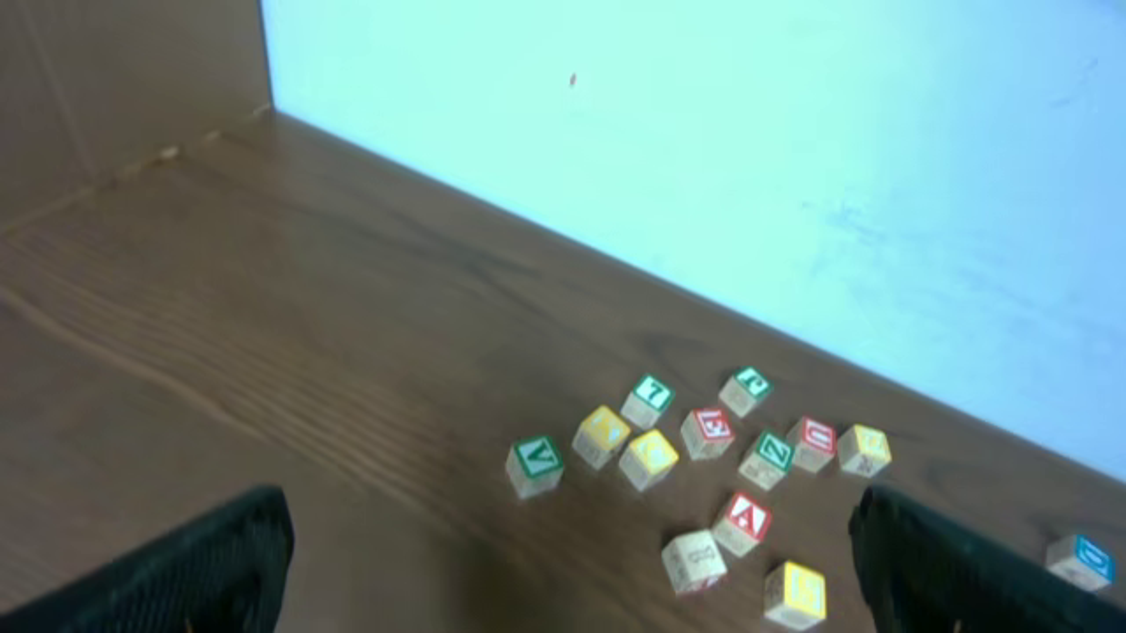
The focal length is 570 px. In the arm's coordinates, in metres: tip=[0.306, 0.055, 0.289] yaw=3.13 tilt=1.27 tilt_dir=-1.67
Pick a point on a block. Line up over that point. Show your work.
Block: pixel (604, 431)
Where the gripper would land: below the picture
Gap right in the picture ≈ 0.100 m
Gap up in the picture ≈ 0.209 m
Picture right, in the arm's axes = (cos(yaw), sin(yaw)) = (cos(3.13), sin(3.13)) = (-1.000, 0.012)
Picture up, in the arm's axes = (-sin(yaw), cos(yaw)) = (-0.012, -1.000)
Move = gap right × picture right + gap up × picture up = 0.100 × (-1.000, 0.012) + 0.209 × (-0.012, -1.000) = (-0.103, -0.208) m
New position = tip + move = (0.306, 0.055) + (-0.103, -0.208) = (0.203, -0.153) m
Distance to move = √((-0.103)² + (-0.208)²) = 0.232 m
Lined up to begin with (within 0.02 m)? 0.232 ≥ 0.02, so no
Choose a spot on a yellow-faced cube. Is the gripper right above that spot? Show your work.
Yellow-faced cube: pixel (646, 463)
Where the gripper would land: below the picture
Gap right in the picture ≈ 0.131 m
Gap up in the picture ≈ 0.187 m
Picture right, in the arm's axes = (cos(yaw), sin(yaw)) = (cos(3.13), sin(3.13)) = (-1.000, 0.012)
Picture up, in the arm's axes = (-sin(yaw), cos(yaw)) = (-0.012, -1.000)
Move = gap right × picture right + gap up × picture up = 0.131 × (-1.000, 0.012) + 0.187 × (-0.012, -1.000) = (-0.133, -0.185) m
New position = tip + move = (0.306, 0.055) + (-0.133, -0.185) = (0.173, -0.130) m
Distance to move = √((-0.133)² + (-0.185)²) = 0.228 m
Lined up (within 0.02 m)? 0.228 ≥ 0.02, so no
